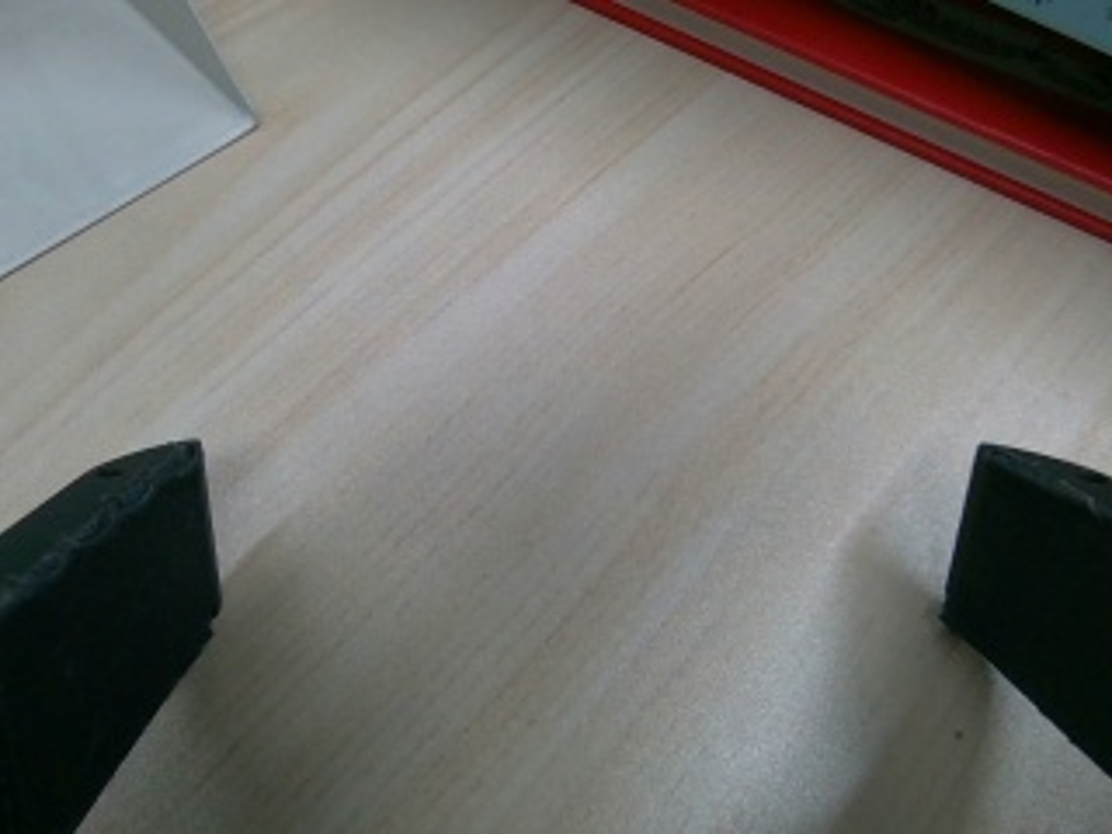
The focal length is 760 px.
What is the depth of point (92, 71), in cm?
13.9
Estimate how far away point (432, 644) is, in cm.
9.4
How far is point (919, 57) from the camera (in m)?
0.128
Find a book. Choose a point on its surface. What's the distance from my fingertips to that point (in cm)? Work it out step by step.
Where the fingertips would meet: pixel (578, 467), depth ~ 11.4 cm
Book: pixel (915, 95), depth ~ 12.4 cm
Forward = object depth - fingertip depth = 12.4 - 11.4 = 1.0 cm
Right of the fingertips ~ 5.7 cm
Down from the fingertips ~ -6.1 cm
Total distance = sqrt(forward**2 + right**2 + down**2) = sqrt(1.0**2 + 5.7**2 + (-6.1)**2) = 8.4 cm
